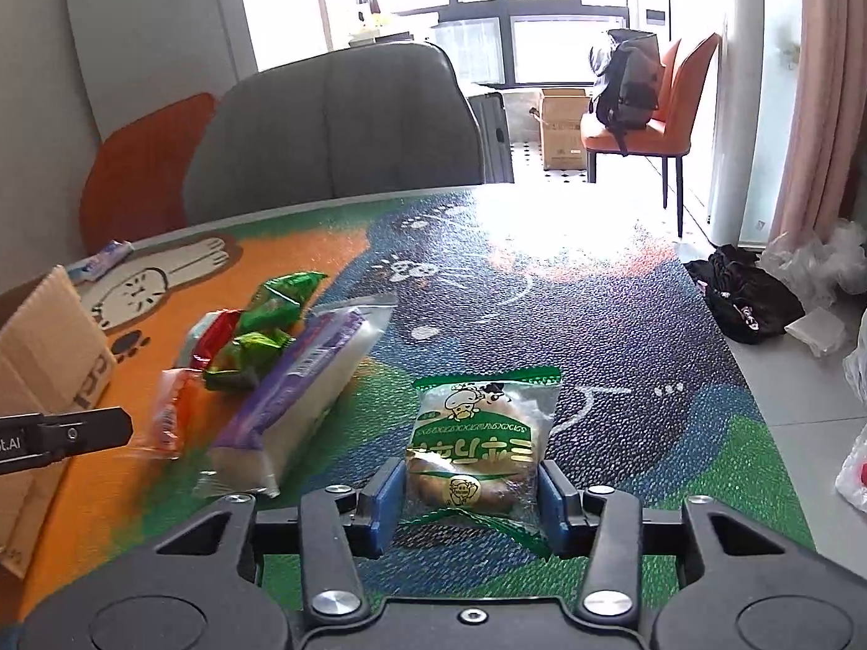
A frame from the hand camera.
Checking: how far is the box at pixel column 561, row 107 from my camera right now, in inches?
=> About 86.5 inches
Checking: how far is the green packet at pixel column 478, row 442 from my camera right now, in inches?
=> About 5.6 inches
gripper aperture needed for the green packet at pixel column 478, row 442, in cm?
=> About 4.3 centimeters
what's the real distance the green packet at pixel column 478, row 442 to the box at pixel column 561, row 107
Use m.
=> About 2.518 meters
